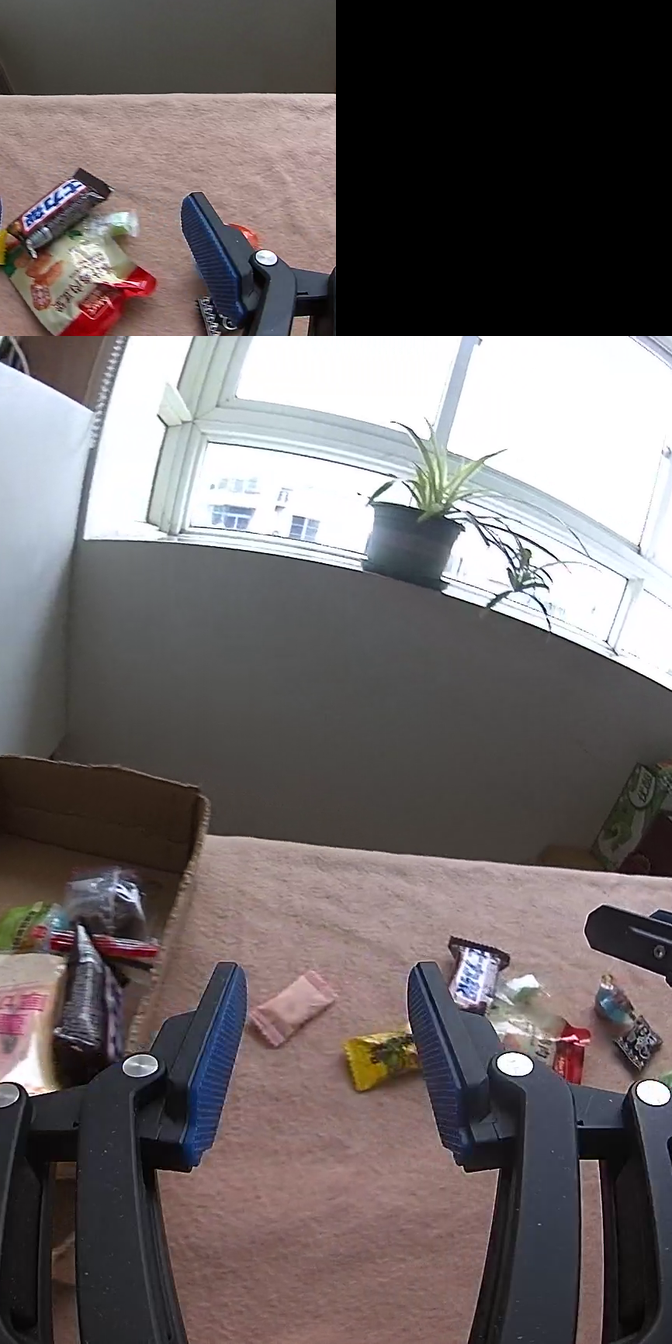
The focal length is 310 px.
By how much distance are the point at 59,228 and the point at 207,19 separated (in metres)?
0.602

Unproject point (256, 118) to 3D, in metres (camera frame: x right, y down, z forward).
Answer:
(0.082, -0.041, 0.269)

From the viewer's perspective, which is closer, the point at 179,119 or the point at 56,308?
the point at 56,308

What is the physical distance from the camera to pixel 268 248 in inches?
7.94

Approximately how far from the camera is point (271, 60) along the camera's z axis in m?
0.719

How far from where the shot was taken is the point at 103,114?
0.913 ft

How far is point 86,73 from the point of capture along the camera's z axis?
0.762 meters

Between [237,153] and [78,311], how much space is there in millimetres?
166

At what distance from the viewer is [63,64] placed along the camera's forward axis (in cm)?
73.9

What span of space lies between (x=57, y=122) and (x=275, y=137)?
0.200 meters

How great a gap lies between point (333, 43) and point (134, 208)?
719mm

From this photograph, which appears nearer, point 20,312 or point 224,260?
point 224,260

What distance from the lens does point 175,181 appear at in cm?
23.5

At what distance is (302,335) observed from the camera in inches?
6.44

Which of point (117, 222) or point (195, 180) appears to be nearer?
point (117, 222)

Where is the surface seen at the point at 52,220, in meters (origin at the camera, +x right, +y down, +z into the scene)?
(-0.074, 0.037, 0.190)

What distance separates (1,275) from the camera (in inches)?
7.39

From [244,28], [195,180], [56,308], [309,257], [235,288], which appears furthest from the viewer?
[244,28]

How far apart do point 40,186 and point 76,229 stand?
5.3 cm

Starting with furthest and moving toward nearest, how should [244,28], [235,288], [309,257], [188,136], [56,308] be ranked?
[244,28] → [188,136] → [309,257] → [56,308] → [235,288]

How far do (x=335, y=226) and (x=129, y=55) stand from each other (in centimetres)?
64.4

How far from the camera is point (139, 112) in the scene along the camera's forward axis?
0.277 m

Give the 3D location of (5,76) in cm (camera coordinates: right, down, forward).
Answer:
(-46.3, -25.7, 76.7)
